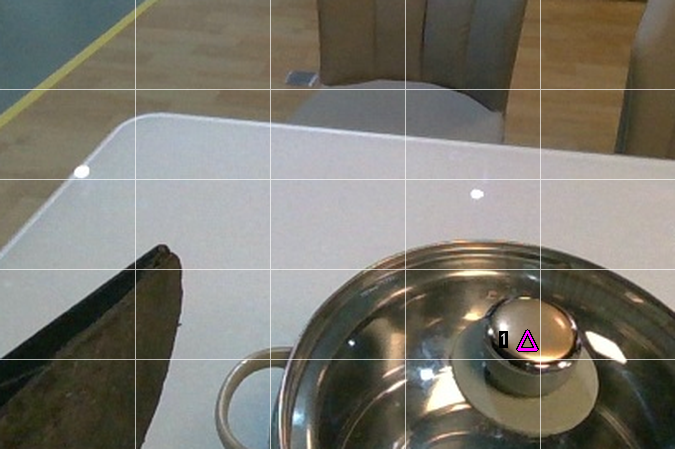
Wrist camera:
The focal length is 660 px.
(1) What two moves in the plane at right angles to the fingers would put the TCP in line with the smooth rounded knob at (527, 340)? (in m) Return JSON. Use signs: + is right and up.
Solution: {"right_m": 0.053, "up_m": -0.158}
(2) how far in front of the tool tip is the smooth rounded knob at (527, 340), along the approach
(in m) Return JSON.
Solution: {"answer_m": 0.133}
